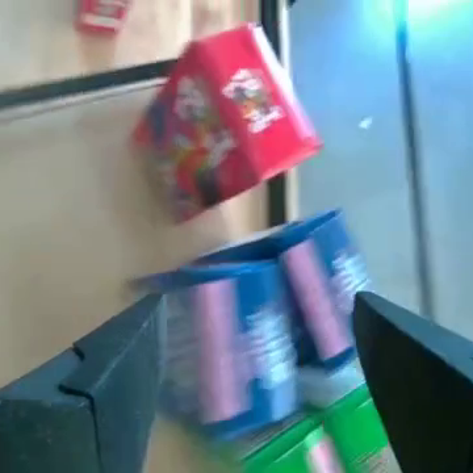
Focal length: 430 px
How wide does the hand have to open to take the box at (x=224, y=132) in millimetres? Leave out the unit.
69

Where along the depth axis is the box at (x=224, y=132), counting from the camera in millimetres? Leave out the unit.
202

